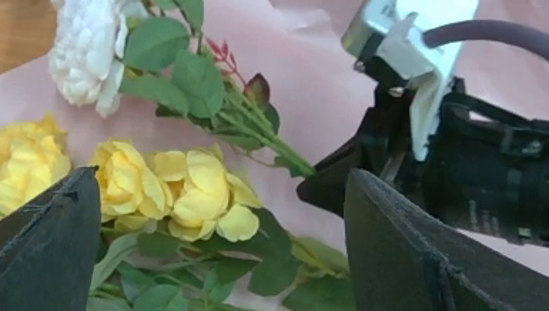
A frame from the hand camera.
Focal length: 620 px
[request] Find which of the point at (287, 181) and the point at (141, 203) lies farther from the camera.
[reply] the point at (287, 181)
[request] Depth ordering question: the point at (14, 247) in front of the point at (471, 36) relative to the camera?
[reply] yes
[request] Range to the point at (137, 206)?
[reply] 12.9 inches
